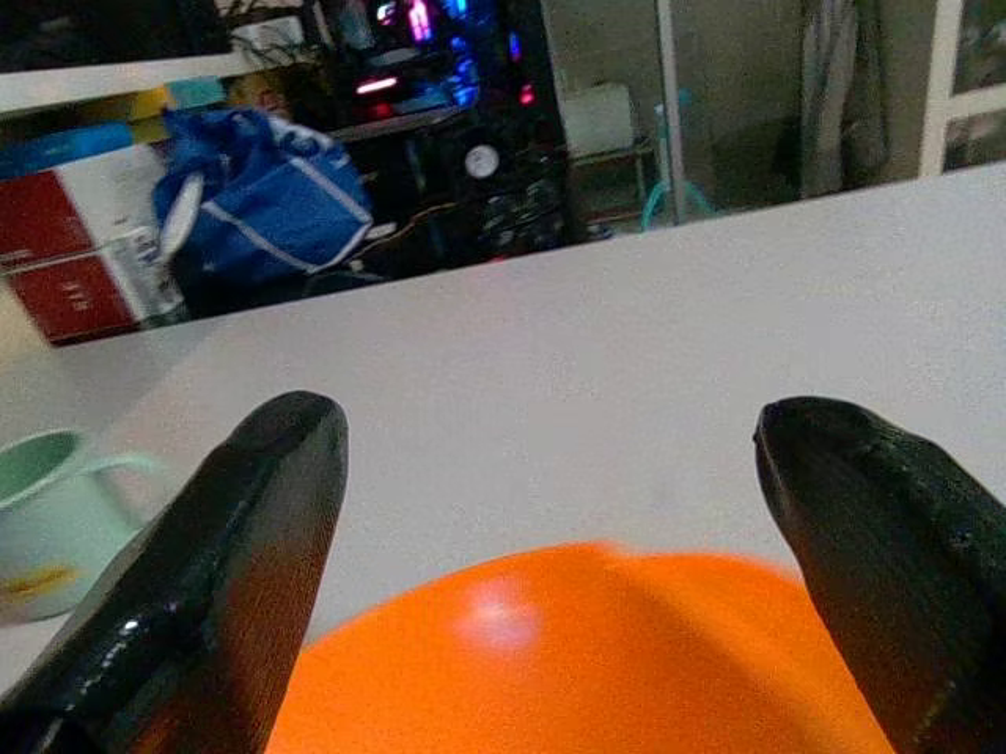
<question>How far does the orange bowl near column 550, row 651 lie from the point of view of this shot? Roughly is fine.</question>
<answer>Approx. 195 mm</answer>
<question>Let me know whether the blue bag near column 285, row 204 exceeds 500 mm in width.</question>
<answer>No</answer>
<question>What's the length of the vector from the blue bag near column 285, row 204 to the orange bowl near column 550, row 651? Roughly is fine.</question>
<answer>Approx. 729 mm</answer>
